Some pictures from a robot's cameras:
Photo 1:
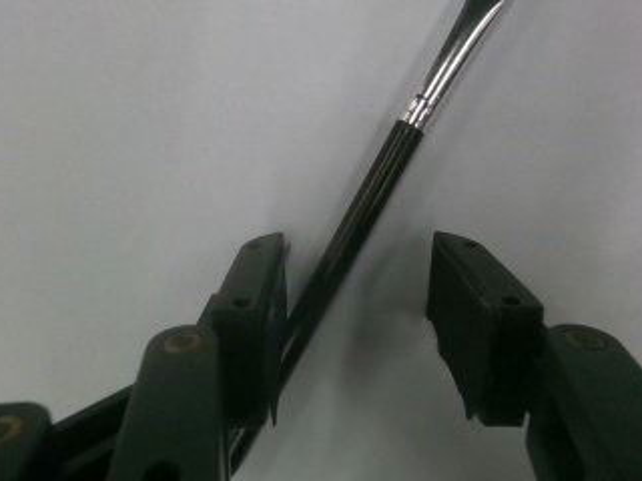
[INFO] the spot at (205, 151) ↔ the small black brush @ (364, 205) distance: 4cm
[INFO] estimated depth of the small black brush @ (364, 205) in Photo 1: 11cm
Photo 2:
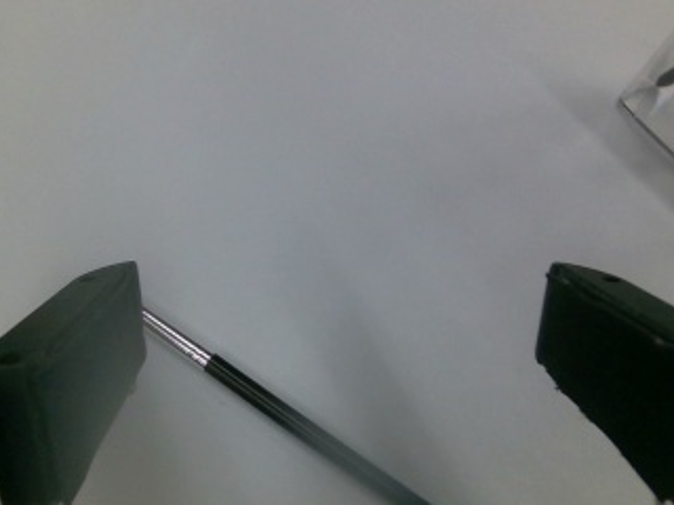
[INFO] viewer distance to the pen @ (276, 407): 16cm
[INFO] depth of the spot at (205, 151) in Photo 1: 11cm
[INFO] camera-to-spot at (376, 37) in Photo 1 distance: 10cm
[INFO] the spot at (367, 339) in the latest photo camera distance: 17cm
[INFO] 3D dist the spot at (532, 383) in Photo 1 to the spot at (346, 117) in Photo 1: 7cm
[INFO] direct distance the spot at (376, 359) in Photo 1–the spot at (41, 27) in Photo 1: 12cm
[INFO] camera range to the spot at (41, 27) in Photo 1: 11cm
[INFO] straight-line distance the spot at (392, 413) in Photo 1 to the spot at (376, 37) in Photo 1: 9cm
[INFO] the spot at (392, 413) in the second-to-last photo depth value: 11cm
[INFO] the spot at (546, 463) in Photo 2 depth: 16cm
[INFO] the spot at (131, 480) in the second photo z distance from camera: 15cm
